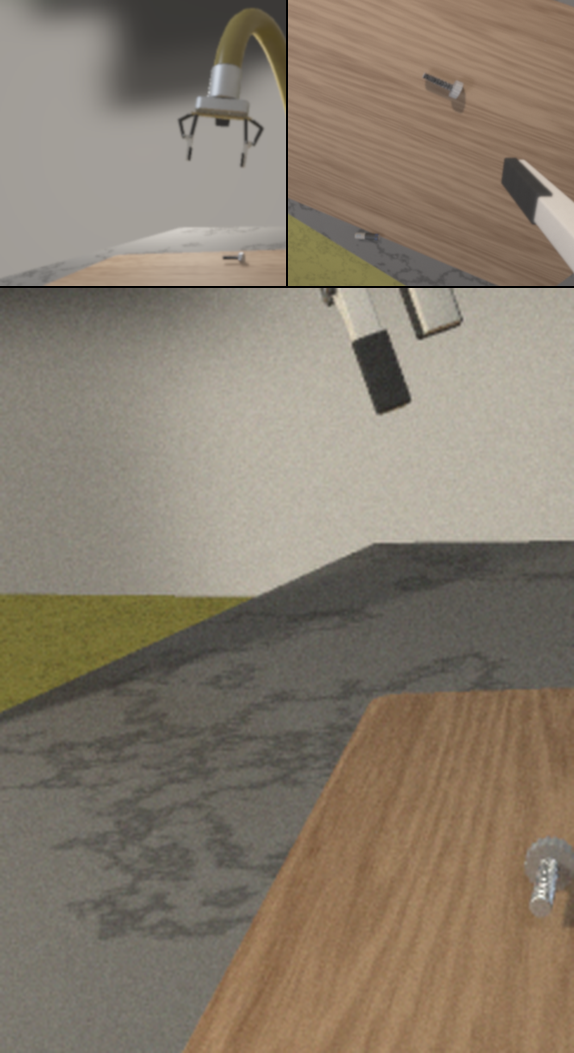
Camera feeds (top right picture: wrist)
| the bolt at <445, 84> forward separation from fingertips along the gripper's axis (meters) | 0.176 |
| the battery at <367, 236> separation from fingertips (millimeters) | 393 |
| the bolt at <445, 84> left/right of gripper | right |
